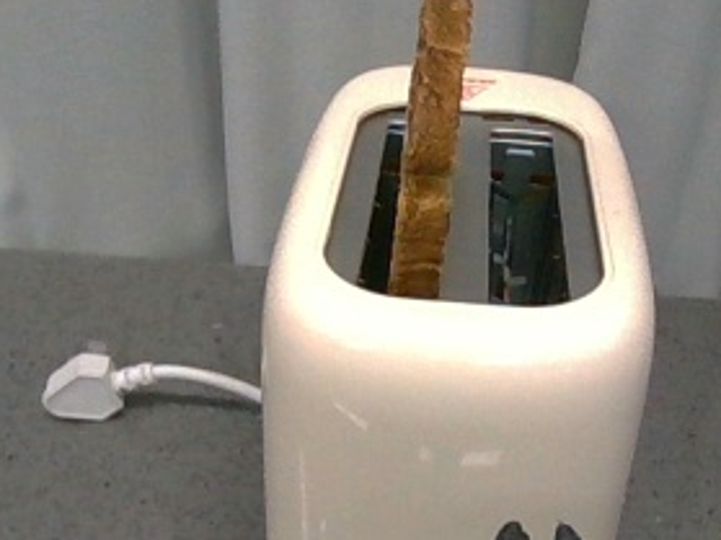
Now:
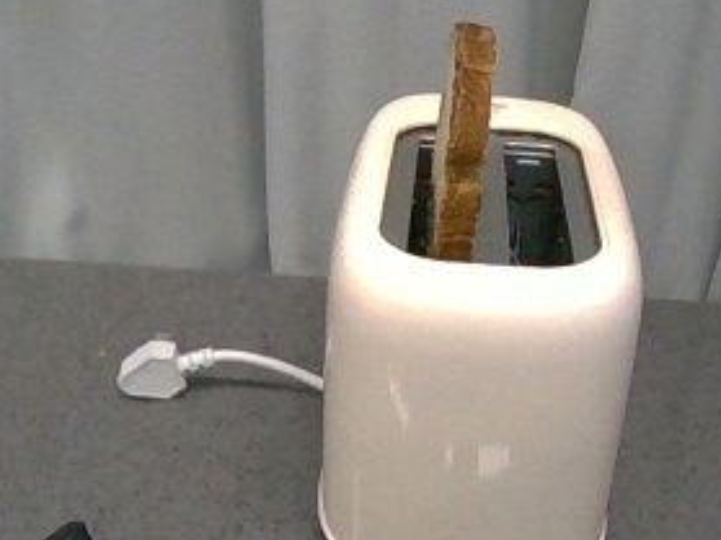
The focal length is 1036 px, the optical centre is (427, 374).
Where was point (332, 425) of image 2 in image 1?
[274, 485]
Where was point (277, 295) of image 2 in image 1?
[238, 291]
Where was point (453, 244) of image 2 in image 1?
[415, 273]
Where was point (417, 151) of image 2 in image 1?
[384, 138]
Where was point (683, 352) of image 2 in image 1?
[700, 362]
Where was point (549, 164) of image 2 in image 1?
[544, 155]
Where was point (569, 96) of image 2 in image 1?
[574, 65]
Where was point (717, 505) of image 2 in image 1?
out of view
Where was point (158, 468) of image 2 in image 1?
[84, 509]
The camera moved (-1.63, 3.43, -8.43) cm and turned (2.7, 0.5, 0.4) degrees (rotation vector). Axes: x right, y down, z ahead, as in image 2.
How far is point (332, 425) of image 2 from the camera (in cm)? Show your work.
Same point in image 1: (274, 485)
Lens distortion: small
Without the rotation = (274, 485) rotated by (-2.7, -0.5, -0.4) degrees = (265, 536)
Shift in y = 536 - 425 = 111 px
Pixels from centre = 536 - 374 = 162 px
Depth = (focal length · move down - pixels from centre · move ahead) / shift = (1036 · 3.43 - 162 · (-8.43)) / 111 = (3553.48 - (-1365.66)) / 111 = 4919.14 / 111 = 44.3 cm
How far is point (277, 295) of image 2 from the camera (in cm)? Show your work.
Same point in image 1: (238, 291)
Lens distortion: small
Without the rotation = (238, 291) rotated by (-2.7, -0.5, -0.4) degrees = (229, 341)
Shift in x = 229 - 277 = -48 px
Pixels from centre = 229 - 427 = -198 px
Depth = (focal length · move right - pixels from centre · move ahead) / shift = (1036 · (-1.63) - (-198) · (-8.43)) / (-48) = (-1688.68 - 1669.14) / (-48) = -3357.82 / (-48) = 70.0 cm
